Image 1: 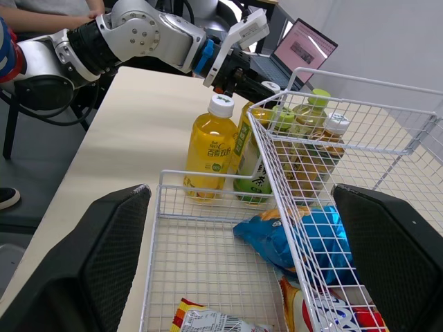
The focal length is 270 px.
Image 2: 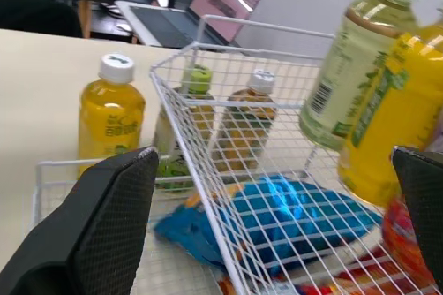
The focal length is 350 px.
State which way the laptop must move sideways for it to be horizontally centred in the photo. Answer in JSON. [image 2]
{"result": "right"}
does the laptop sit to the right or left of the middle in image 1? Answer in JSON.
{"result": "right"}
